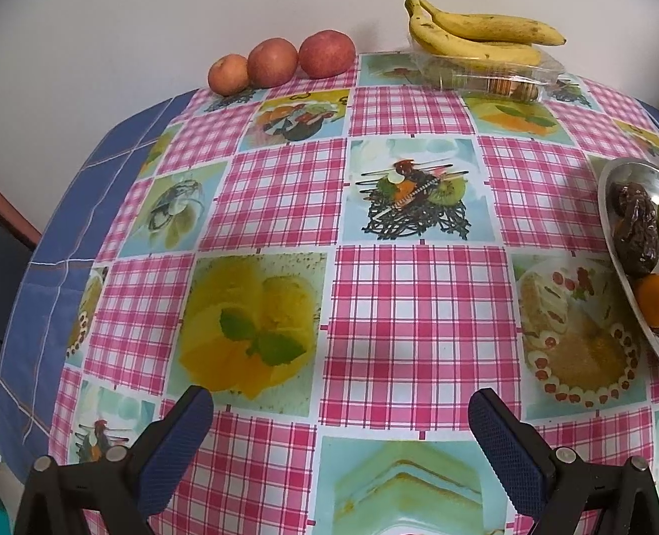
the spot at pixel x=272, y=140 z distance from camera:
31.2 cm
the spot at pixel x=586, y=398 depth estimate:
13.4 cm
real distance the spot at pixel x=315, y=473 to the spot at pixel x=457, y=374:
10.5 cm
